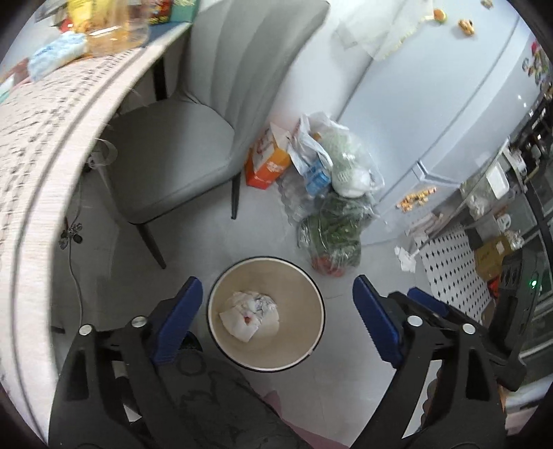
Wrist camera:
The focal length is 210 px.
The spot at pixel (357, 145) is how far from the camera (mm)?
730
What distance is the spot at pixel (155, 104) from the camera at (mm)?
570
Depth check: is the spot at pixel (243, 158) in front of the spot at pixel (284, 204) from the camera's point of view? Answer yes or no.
yes
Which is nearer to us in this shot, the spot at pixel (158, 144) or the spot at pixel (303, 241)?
spot at pixel (158, 144)
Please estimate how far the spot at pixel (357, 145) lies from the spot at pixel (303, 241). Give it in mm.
467
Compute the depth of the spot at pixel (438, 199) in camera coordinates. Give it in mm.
817
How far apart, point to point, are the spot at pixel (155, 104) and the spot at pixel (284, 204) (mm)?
751
